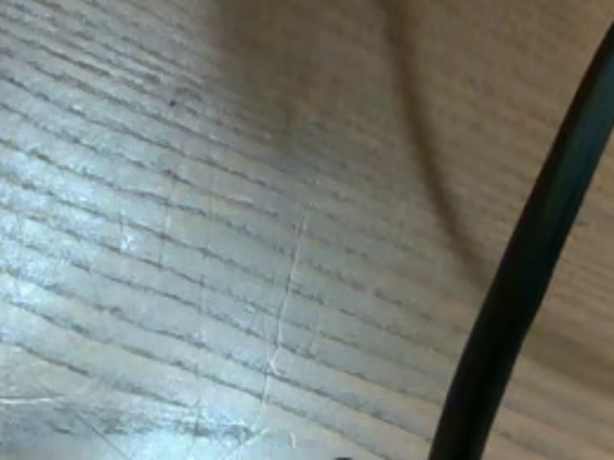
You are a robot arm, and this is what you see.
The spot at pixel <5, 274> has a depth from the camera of 17 cm.
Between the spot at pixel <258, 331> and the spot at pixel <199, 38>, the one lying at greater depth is the spot at pixel <258, 331>.
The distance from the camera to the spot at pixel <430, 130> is 17 cm.
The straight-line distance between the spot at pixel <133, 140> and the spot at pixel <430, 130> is 6 cm.
